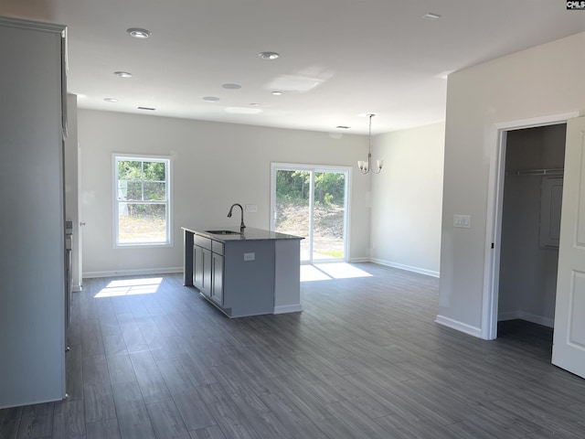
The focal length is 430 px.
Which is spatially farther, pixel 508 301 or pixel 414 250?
pixel 414 250

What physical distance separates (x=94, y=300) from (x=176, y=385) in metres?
2.93

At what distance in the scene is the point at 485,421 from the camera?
2.65m

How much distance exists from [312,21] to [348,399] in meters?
2.74

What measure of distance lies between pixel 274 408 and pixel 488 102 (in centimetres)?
336

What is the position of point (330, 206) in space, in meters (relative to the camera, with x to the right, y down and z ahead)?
(0.79, -0.28, 8.95)

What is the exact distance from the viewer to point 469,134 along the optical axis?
432 centimetres

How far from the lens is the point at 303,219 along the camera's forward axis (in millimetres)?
8734

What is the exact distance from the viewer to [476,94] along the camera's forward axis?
13.9ft

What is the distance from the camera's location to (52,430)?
248 cm

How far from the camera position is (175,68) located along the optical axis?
4453 millimetres

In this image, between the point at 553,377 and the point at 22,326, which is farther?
the point at 553,377

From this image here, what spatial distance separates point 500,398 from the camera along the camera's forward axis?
2.96 m

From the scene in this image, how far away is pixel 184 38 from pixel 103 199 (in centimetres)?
419

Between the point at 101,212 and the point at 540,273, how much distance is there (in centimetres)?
632

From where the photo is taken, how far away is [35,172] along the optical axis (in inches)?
107

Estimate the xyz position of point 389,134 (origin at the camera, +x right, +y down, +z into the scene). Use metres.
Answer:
(1.95, -1.70, 8.59)

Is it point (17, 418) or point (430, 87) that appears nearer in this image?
point (17, 418)

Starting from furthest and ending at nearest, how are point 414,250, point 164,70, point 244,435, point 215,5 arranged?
1. point 414,250
2. point 164,70
3. point 215,5
4. point 244,435

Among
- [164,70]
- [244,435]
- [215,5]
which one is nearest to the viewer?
[244,435]

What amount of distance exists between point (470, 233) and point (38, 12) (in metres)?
4.19

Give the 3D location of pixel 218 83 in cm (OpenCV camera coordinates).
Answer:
(-87, -160, 504)

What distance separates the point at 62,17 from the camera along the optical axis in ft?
10.7
